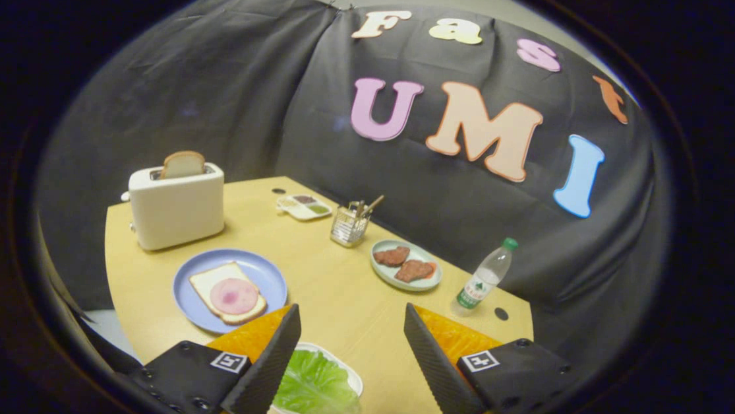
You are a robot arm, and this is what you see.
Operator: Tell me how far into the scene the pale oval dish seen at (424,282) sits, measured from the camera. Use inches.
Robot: 19.3 inches
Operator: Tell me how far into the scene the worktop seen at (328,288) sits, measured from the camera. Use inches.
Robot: 15.7 inches
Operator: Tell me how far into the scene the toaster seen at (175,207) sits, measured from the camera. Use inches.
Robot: 11.9 inches
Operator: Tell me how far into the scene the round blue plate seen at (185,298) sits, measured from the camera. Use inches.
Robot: 8.9 inches
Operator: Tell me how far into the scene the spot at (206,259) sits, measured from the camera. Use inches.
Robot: 12.8 inches
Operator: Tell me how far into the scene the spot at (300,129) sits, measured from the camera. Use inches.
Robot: 37.5 inches
